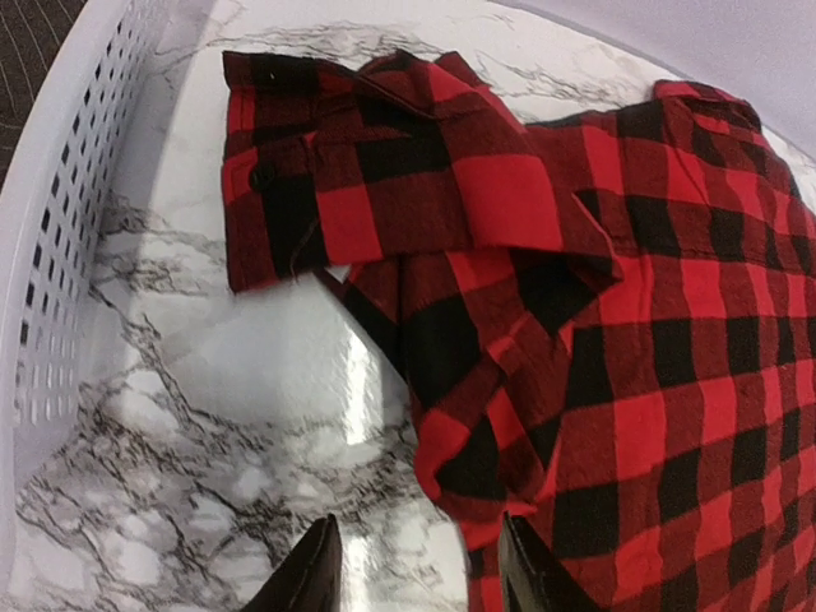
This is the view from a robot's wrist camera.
> In the camera frame, which vertical direction should the end effector take to move away from the red-and-black checked flannel shirt at x=584, y=287: up or down?
Down
> left or right: which way does the red-and-black checked flannel shirt at x=584, y=287 go to reach the dark button at x=262, y=175?
Left
> Is the red-and-black checked flannel shirt at x=584, y=287 down or up from the dark button at x=262, y=175 as it appears in the image?
Down
